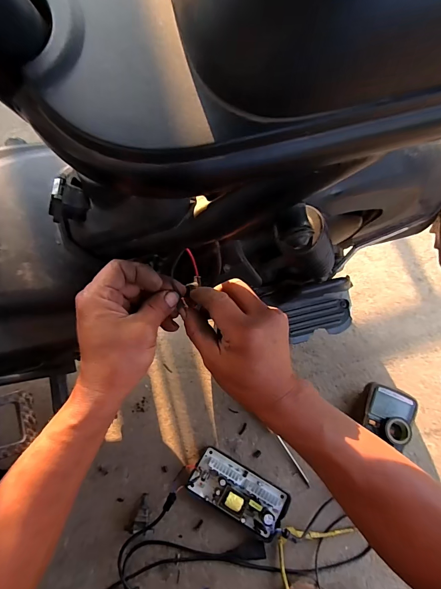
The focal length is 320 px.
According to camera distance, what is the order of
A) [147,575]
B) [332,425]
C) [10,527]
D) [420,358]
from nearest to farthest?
[10,527] < [332,425] < [147,575] < [420,358]

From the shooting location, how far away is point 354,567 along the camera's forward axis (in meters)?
0.493

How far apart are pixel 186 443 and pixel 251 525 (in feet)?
0.561

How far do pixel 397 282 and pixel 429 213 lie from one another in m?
0.326

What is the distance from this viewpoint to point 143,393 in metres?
0.582

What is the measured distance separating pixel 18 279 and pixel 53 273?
3.3cm

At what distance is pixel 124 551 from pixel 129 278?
0.459m

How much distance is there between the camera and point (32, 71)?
0.510 ft

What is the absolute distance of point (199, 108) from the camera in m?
0.164

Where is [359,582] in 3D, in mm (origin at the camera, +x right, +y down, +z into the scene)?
(230, 477, 482)

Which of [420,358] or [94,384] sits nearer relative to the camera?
[94,384]

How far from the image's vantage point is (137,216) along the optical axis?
268mm

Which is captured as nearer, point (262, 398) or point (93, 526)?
point (262, 398)

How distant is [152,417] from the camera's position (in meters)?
0.565

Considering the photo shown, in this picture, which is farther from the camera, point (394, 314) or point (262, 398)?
point (394, 314)

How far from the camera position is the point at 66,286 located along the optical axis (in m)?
0.318

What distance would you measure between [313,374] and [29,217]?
539mm

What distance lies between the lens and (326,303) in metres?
0.500

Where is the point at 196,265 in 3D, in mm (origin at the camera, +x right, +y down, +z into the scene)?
(-28, -30, 368)

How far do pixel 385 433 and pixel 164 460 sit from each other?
15.18 inches

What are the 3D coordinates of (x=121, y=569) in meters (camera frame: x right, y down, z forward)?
(-0.156, 0.433, 0.444)

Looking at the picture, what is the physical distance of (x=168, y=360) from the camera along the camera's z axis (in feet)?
2.022

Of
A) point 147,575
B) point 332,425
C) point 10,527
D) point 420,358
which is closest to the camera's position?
point 10,527
